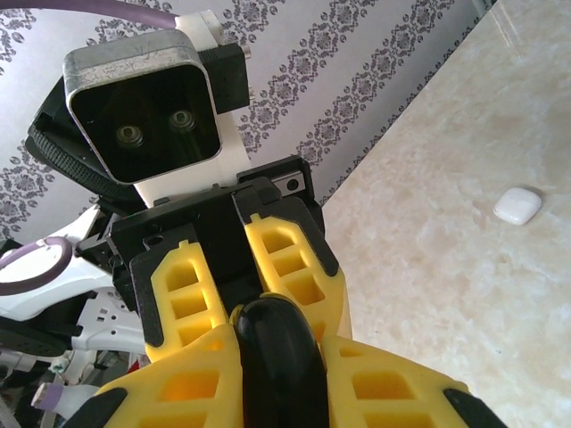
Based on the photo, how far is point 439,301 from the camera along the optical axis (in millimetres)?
461

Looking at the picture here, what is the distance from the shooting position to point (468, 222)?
1.599 ft

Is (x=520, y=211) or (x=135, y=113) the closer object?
(x=135, y=113)

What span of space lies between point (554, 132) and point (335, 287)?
19.80 inches

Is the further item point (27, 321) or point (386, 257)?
point (386, 257)

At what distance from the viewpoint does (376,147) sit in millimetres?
723

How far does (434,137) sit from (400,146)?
71 mm

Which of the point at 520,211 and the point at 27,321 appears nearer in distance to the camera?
the point at 27,321

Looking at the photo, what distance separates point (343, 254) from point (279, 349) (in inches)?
22.47

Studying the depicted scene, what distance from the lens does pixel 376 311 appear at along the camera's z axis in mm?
524

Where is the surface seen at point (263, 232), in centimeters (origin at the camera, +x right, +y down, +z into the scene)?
(-0.8, 0.5, 13.1)

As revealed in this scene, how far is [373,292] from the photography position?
21.51 inches

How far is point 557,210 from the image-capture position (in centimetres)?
41.1

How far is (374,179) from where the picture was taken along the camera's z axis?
0.68 meters

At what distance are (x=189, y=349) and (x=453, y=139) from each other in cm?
60.7

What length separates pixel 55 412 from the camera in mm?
712

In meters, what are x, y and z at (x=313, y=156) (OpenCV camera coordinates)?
(0.061, -0.135, 0.775)

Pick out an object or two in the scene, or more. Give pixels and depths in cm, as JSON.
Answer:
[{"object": "case", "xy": [276, 356], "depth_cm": 7.8}]
